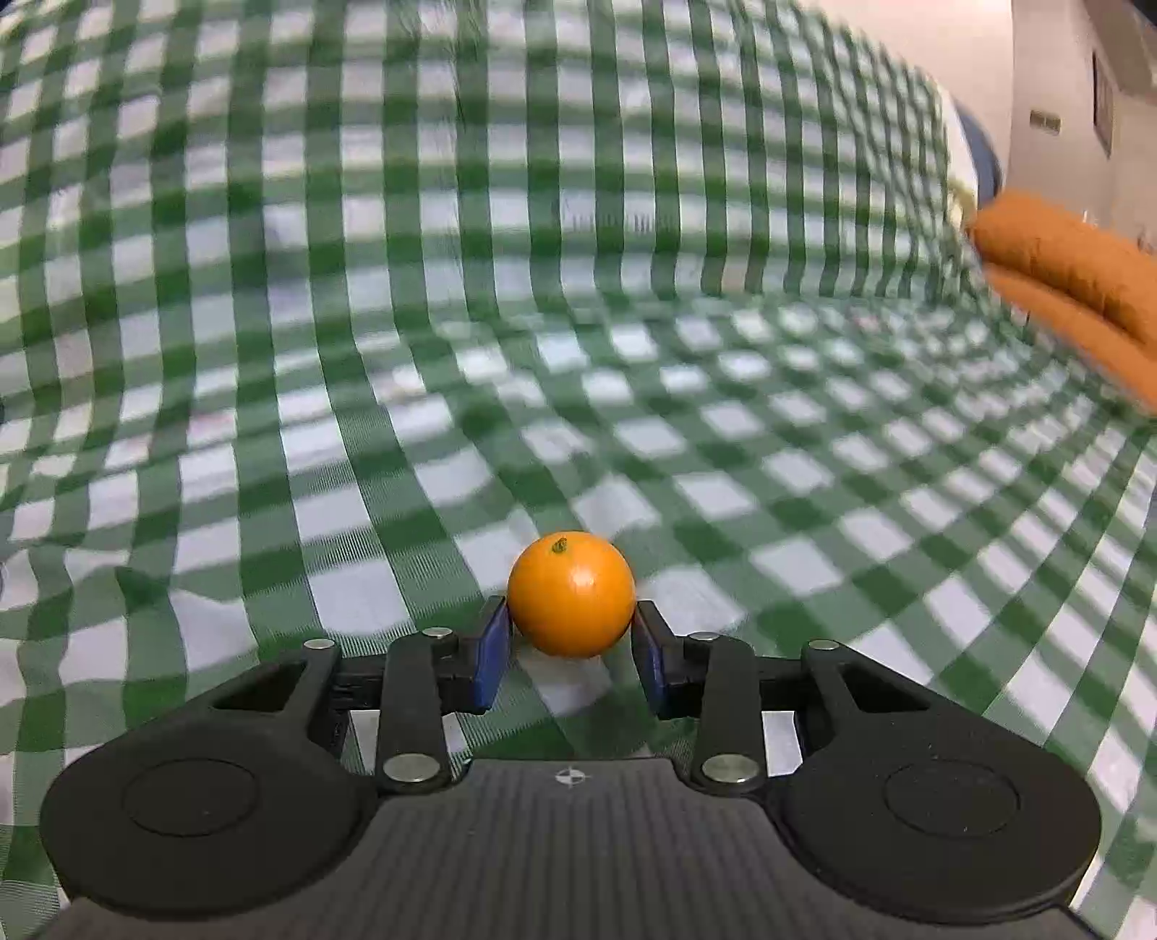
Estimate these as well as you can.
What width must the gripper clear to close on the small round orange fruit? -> 0.032m
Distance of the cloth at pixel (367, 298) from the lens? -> 0.370m
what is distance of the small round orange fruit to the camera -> 0.128m
